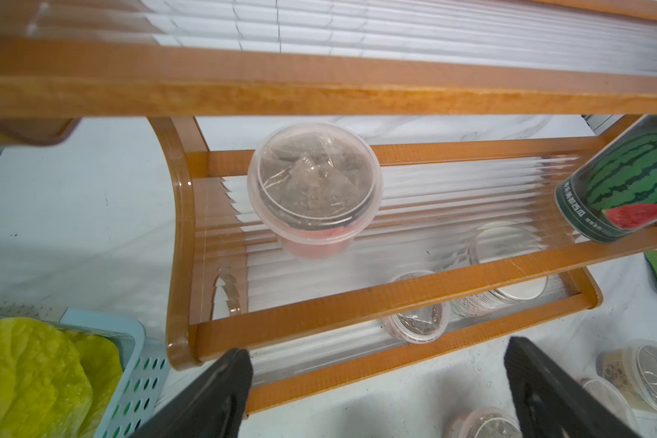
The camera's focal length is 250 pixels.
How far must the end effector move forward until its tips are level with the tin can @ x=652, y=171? approximately 12.4 cm
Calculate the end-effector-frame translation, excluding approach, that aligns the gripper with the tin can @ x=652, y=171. 22.2 cm right, 2.6 cm up
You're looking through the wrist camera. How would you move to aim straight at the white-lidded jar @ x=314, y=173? 2.7 cm left, 3.9 cm up
